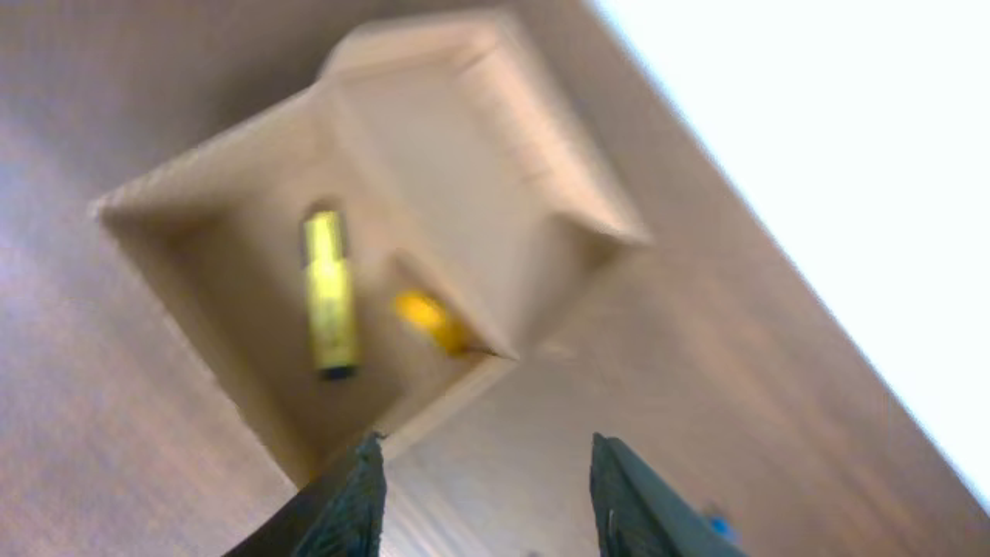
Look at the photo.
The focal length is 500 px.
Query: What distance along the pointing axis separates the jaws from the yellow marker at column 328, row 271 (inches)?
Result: 10.2
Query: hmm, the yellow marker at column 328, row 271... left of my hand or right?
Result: left
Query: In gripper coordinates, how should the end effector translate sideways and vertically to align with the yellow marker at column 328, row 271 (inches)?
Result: left: 4.7 / down: 3.0
